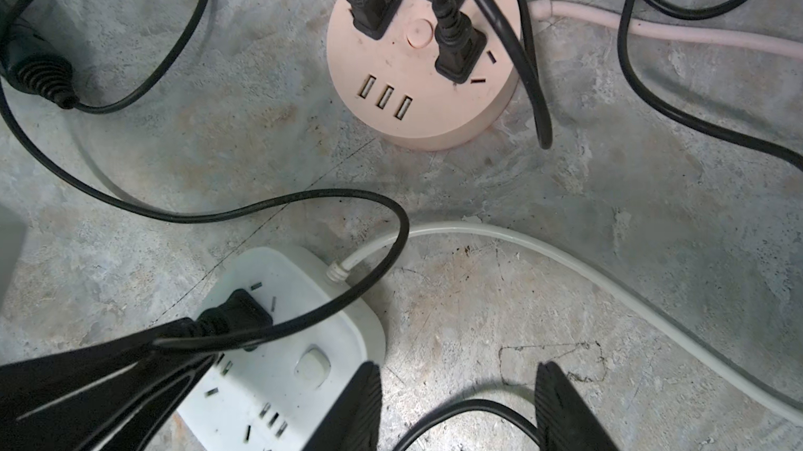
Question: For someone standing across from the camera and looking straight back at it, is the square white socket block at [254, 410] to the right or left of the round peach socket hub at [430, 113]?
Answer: right

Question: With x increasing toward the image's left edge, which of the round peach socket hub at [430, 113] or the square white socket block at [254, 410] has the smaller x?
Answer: the round peach socket hub

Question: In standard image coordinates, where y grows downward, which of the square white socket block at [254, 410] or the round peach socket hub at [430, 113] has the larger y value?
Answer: the square white socket block

